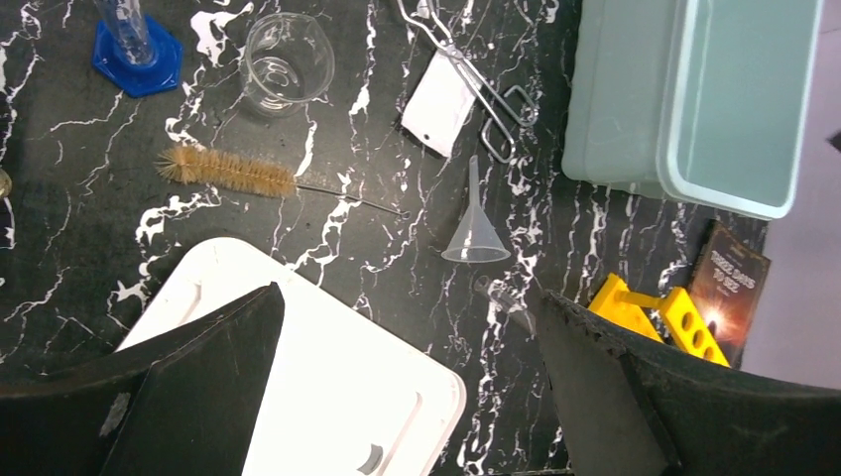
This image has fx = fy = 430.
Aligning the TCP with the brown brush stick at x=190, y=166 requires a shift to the left.
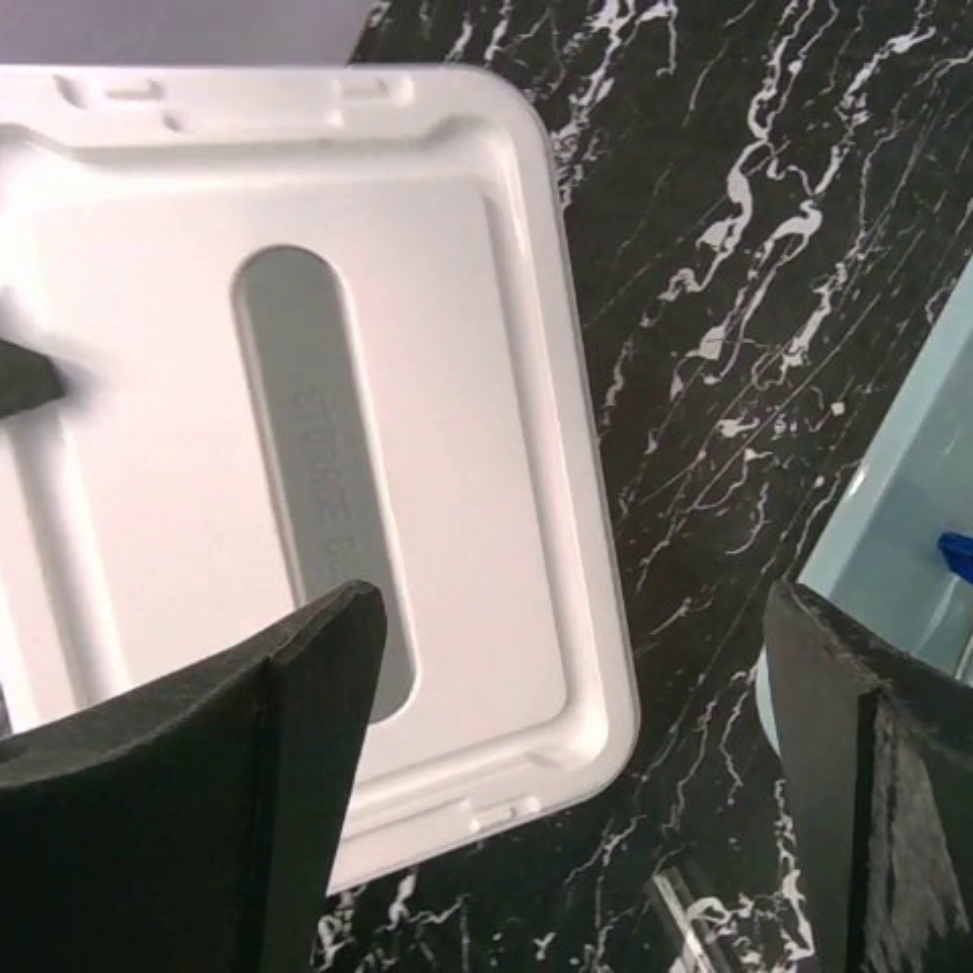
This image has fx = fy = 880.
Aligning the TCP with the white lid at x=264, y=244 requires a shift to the left.
